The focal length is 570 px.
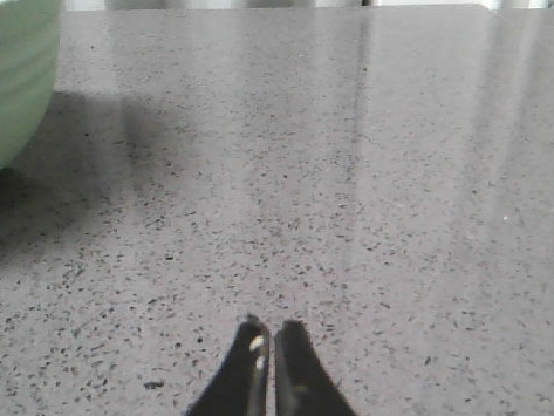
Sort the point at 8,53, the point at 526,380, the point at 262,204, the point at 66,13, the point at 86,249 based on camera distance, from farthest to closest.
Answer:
the point at 66,13, the point at 262,204, the point at 86,249, the point at 8,53, the point at 526,380

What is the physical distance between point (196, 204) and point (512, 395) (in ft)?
0.512

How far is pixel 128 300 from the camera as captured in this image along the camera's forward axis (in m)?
0.213

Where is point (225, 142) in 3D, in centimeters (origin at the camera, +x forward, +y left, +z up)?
(32.8, 3.0, 3.8)

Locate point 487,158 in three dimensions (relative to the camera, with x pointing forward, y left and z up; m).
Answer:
(0.312, -0.114, 0.027)

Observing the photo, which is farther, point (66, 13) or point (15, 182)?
point (66, 13)

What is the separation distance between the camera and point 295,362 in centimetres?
9.5

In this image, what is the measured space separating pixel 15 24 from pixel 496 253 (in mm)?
209

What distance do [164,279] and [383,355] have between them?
0.088m

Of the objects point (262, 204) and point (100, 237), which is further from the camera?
point (262, 204)

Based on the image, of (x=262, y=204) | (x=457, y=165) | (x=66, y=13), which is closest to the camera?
(x=262, y=204)

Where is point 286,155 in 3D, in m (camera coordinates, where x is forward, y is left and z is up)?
(0.314, -0.005, 0.029)

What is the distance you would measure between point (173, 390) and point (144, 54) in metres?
0.347

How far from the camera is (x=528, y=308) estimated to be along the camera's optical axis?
211 millimetres

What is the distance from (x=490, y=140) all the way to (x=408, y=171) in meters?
0.065

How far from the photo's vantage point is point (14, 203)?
0.889ft

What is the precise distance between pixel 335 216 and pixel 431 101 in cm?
15.8

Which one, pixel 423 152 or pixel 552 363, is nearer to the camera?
pixel 552 363

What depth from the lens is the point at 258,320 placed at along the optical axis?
20.4 cm

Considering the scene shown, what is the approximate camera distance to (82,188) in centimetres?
28.3

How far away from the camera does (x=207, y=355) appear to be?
0.626 ft

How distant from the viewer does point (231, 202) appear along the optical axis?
0.272 metres

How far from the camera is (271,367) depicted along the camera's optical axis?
126 mm
